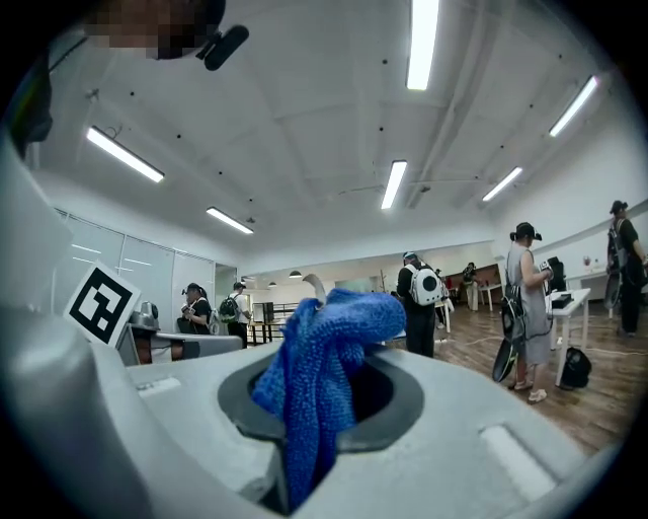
Point <329, 181> or point <296, 250>, which one's closer? point <329, 181>
How far is point <414, 149> from me, looking through this camera? Roughly is fine. around 2.2 m
What is the Euclidean distance between point <393, 235> and point <329, 181>? Roughly is fine. around 2.1 m
What depth does the camera see point <274, 292> at? Roughly is fine. around 5.5 m
How far is point <311, 240> from me, looking through this camera? Roughly is fine. around 4.1 m
Does the camera see point <393, 235> from a shorter distance than point <311, 158>? no
